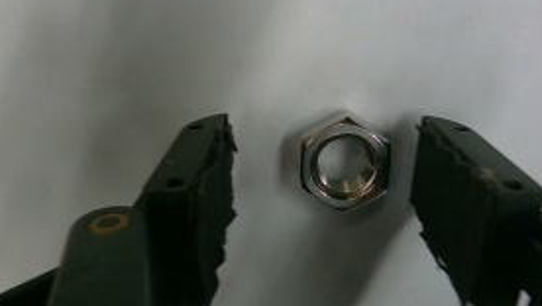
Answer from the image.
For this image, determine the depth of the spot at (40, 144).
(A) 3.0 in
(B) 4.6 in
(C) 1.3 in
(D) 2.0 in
B
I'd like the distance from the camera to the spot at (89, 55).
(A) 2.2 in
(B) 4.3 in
B
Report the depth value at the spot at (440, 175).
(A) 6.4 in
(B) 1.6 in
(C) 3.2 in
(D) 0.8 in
C
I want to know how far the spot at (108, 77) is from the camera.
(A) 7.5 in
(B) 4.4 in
B
